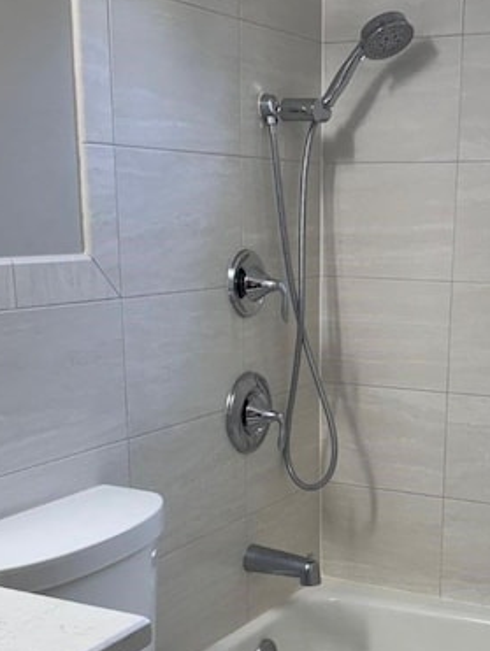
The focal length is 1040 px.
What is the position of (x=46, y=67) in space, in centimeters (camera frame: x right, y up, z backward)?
(-30, 39, -169)

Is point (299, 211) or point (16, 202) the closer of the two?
point (16, 202)

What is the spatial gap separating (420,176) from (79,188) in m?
0.88

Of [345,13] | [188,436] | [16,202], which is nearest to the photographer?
[16,202]

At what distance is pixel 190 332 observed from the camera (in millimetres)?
2039

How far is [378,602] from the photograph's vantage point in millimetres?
2345

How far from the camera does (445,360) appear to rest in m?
2.34

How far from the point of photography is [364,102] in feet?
7.87

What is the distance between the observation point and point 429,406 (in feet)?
7.77

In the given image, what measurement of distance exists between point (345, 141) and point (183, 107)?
557 millimetres

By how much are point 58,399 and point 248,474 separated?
65 cm

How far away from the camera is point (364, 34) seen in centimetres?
221

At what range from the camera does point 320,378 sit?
241 centimetres

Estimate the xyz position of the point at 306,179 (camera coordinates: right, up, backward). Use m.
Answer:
(0.13, 0.30, -2.26)

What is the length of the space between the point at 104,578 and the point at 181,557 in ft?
1.92

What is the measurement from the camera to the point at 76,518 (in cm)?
156

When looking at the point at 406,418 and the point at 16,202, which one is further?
the point at 406,418

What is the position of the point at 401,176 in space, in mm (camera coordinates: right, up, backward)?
(352, 329, -2370)

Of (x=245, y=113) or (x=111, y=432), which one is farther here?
(x=245, y=113)

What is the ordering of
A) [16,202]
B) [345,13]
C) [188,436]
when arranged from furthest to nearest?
[345,13] > [188,436] > [16,202]

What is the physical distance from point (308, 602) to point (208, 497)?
1.49ft

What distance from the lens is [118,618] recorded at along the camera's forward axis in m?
0.97

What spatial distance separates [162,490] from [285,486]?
49cm
